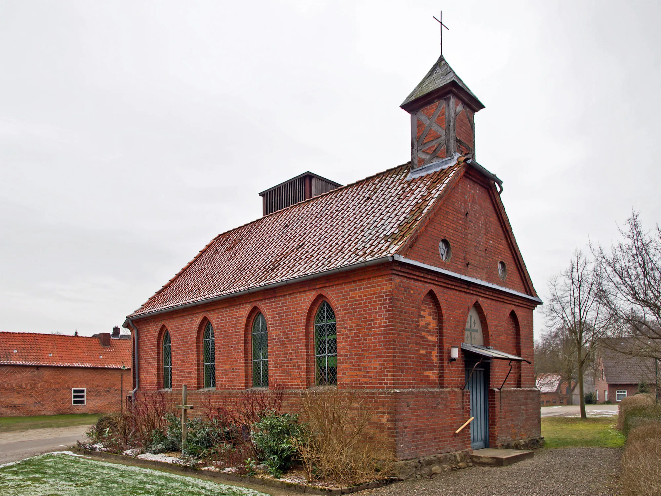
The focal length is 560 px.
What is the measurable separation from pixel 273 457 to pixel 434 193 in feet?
22.9

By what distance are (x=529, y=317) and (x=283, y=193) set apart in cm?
1046

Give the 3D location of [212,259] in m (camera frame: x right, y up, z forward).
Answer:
(-4.43, -0.44, 21.05)

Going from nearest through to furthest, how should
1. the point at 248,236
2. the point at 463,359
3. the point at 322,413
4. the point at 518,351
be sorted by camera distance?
the point at 322,413 < the point at 463,359 < the point at 518,351 < the point at 248,236

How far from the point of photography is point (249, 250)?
19.1m

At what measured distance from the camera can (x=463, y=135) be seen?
15.9 metres

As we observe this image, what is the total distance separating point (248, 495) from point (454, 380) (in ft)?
18.5

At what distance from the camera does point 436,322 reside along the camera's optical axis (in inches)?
516

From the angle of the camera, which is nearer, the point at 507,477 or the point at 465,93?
the point at 507,477

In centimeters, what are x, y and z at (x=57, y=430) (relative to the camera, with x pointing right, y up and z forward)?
(-1318, -880, 2698)

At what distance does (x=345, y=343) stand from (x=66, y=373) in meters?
30.6

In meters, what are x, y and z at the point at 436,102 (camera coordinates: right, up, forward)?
(2.97, 4.08, 15.69)

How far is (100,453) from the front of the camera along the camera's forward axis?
1603 centimetres

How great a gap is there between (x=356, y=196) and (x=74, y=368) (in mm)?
28837

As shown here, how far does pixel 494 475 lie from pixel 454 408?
5.73 ft

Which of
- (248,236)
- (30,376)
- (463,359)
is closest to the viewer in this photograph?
(463,359)

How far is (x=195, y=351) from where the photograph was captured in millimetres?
17609

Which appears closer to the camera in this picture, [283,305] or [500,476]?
[500,476]

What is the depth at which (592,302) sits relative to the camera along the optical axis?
2845 cm

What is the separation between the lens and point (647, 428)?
12391mm

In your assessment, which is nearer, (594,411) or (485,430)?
(485,430)

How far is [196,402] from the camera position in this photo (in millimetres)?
17094

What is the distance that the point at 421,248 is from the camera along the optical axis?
12.7m
